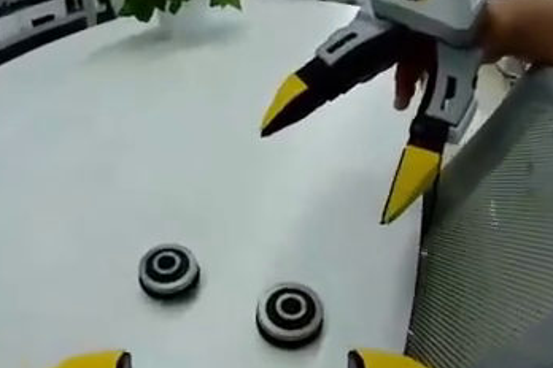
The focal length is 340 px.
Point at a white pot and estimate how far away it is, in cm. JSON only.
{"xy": [189, 19], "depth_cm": 77.2}
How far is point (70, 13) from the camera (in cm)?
214.7
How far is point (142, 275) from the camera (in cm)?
21.8
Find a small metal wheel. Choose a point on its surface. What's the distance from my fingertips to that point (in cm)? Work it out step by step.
Where the fingertips would meet: pixel (264, 358), depth ≈ 11.6 cm
Small metal wheel: pixel (288, 314), depth ≈ 19.5 cm
Ahead = object depth - fingertip depth = 19.5 - 11.6 = 7.9 cm
Right of the fingertips ≈ 1.7 cm
Down from the fingertips ≈ 1.1 cm
Distance = √(ahead² + right² + down²) = √(7.9² + 1.7² + 1.1²) = 8.2 cm
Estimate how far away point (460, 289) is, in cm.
22.4
